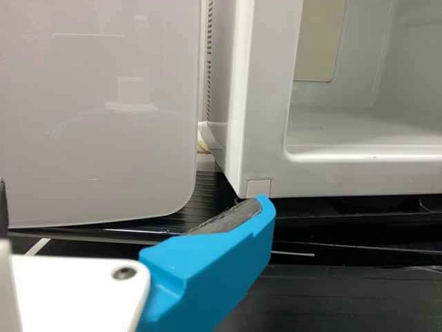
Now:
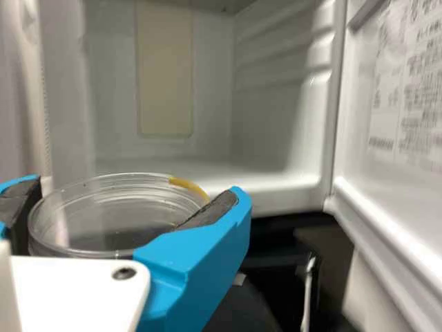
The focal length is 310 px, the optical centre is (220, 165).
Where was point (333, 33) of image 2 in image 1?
out of view
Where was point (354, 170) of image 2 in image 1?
out of view
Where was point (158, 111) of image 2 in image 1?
[299, 52]
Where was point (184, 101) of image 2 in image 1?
[330, 40]
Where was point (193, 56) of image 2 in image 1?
out of view
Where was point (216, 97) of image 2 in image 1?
[370, 35]
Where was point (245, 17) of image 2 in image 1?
out of view
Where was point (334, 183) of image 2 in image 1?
out of view
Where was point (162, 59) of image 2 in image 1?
out of view
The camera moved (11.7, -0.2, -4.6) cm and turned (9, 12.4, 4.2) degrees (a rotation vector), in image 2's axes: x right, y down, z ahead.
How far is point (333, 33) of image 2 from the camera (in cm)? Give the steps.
Same point in image 1: out of view, so can't triangulate
Depth by eye ~ 37.3 cm
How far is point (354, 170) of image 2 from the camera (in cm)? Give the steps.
Same point in image 1: out of view, so can't triangulate
Depth by eye ~ 34.9 cm
